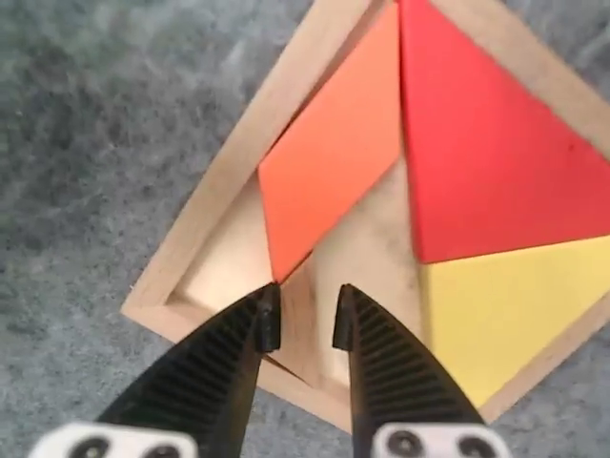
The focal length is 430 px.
further back: the surface at (x=344, y=339) or the surface at (x=85, y=335):
The surface at (x=85, y=335).
farther one between the surface at (x=55, y=379) and the surface at (x=546, y=241):
The surface at (x=55, y=379).
the surface at (x=472, y=43) depth from viewpoint:
98 mm.
the surface at (x=528, y=211) depth:
113 mm.
